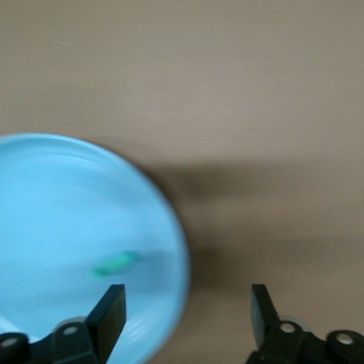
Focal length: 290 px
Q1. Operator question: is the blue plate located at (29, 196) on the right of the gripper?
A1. nope

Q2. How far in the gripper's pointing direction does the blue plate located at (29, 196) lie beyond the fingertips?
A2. ~64 millimeters

